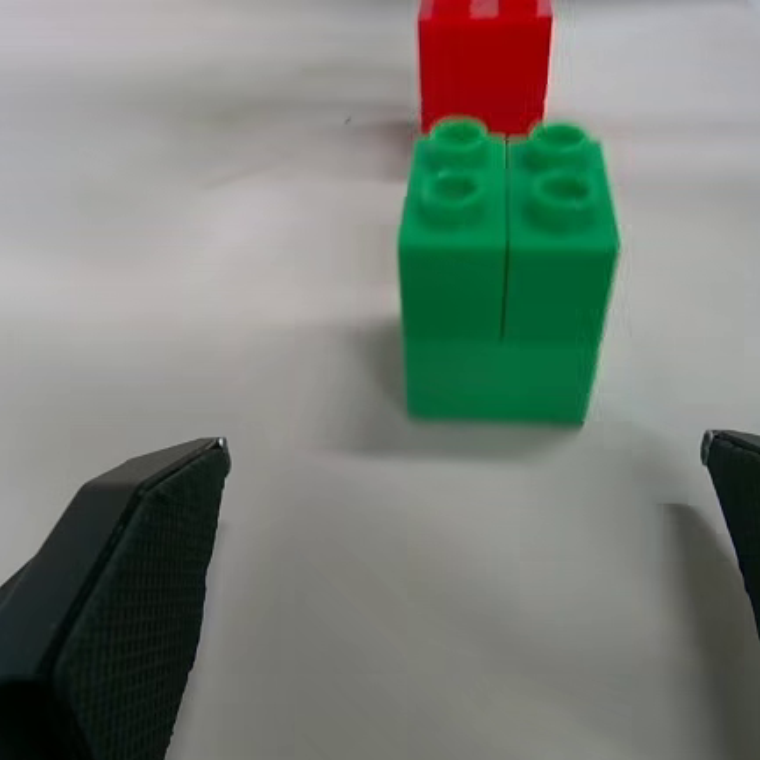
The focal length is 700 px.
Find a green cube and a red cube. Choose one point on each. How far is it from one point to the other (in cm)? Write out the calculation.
Green cube: pixel (455, 227), depth ≈ 9.9 cm
Red cube: pixel (483, 48), depth ≈ 16.3 cm
Offset in the image plane ≈ 6.2 cm
Depth offset = 16.3 - 9.9 = 6.4 cm
Distance = sqrt(offset in the image plane^2 + depth offset^2) = sqrt(6.2^2 + 6.4^2) = 8.9 cm
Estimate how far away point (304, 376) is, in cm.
12.8
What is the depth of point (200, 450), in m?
0.091
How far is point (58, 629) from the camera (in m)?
0.058
